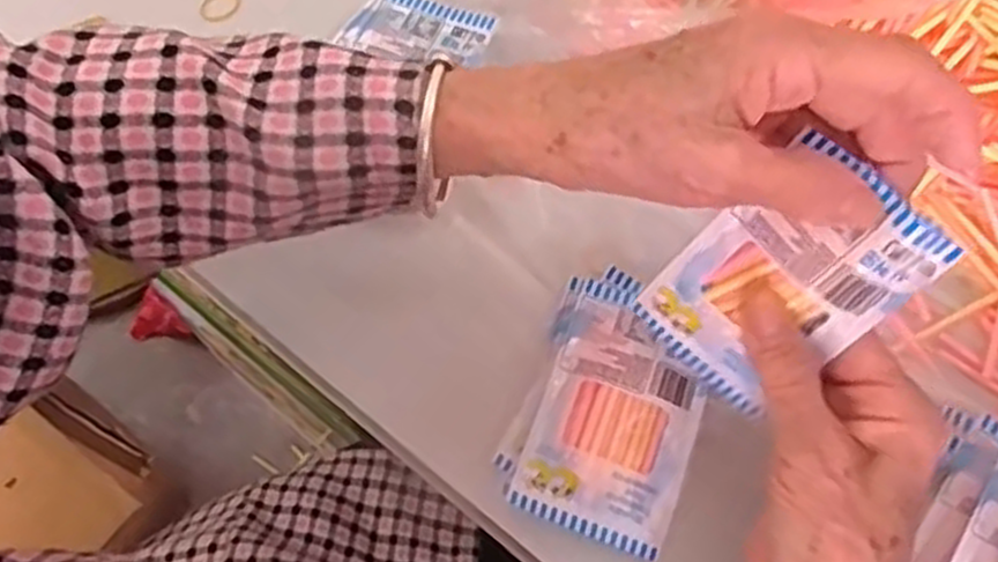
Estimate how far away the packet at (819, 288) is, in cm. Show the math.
Edge pixels: (692, 375), (888, 183)
True size ≈ 9.8 cm
Size in pixels = sqrt((888 - 692)^2 + (375 - 183)^2) = 274 px
Focal length ≈ 900 px
Distance = focal length * true size / size in pixels = 900 * 9.8 / 274 = 32.2 cm
